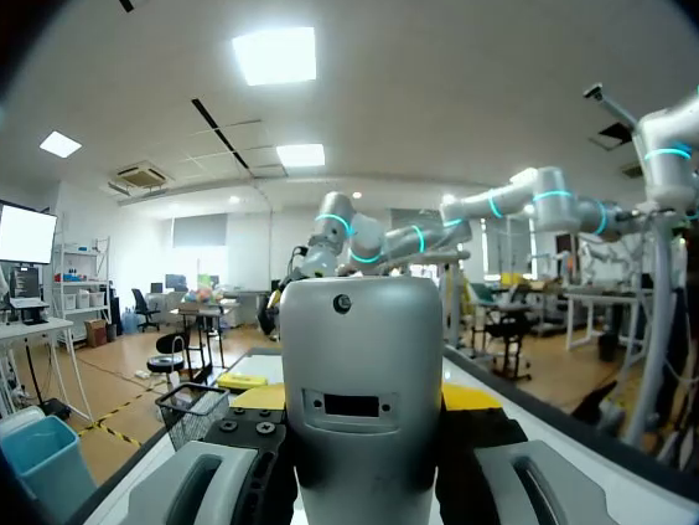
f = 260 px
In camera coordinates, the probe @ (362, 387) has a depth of 0.07m.
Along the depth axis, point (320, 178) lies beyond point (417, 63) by 2.42m.
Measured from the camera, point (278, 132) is 2.67m away.
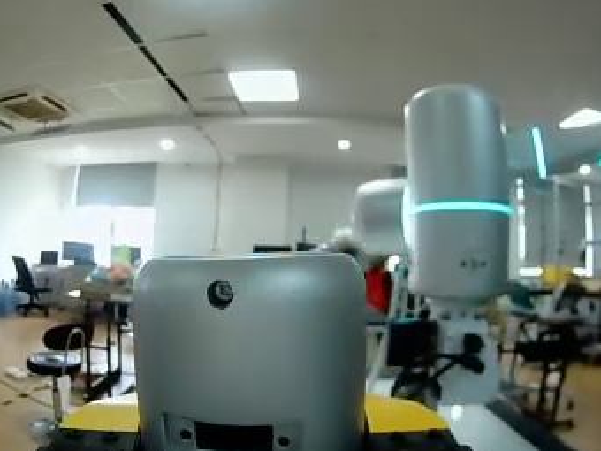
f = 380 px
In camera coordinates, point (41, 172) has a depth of 4.81m.
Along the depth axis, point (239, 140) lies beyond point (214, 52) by 1.91m.
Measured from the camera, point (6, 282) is 4.10m away.
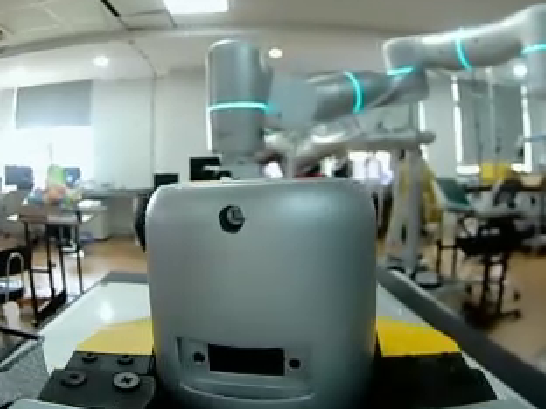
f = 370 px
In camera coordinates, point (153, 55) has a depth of 4.27m.
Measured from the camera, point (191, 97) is 4.92m away.
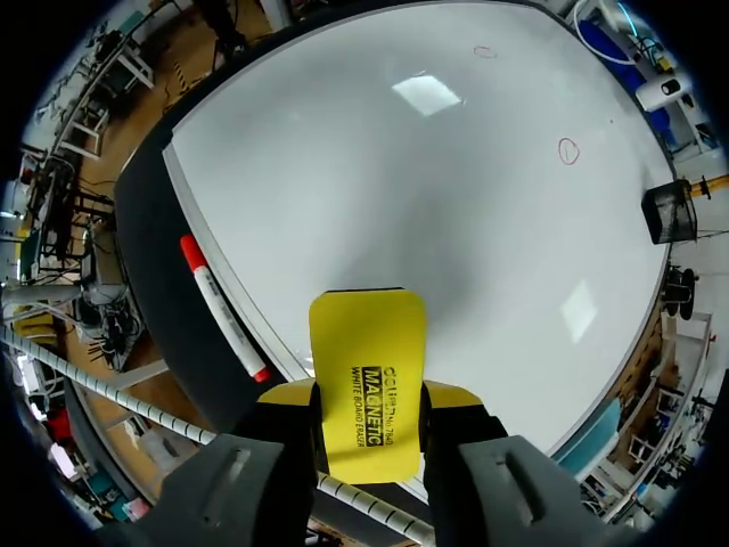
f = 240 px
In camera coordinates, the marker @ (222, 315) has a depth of 0.17m.
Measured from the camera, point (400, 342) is 0.09m away.
